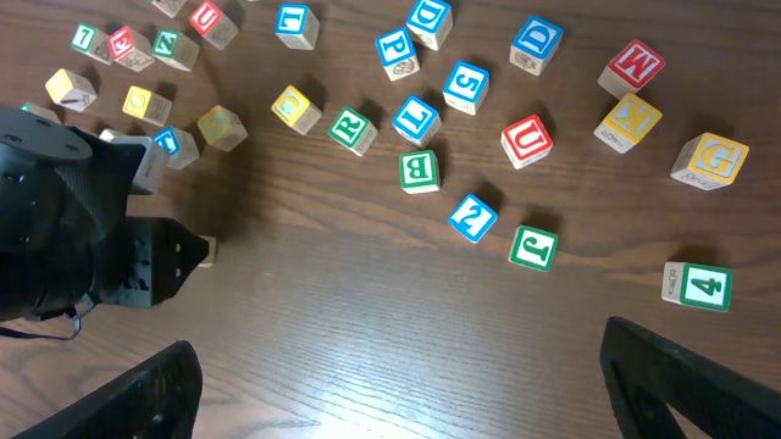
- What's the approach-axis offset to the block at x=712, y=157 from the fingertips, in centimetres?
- about 20.4 cm
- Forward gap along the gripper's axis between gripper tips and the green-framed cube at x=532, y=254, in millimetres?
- about 195 mm
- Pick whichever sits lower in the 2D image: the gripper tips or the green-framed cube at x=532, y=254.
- the gripper tips
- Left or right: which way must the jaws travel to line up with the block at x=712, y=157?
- right
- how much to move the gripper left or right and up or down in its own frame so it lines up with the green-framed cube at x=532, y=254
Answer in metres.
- 0.111 m to the right, 0.081 m down
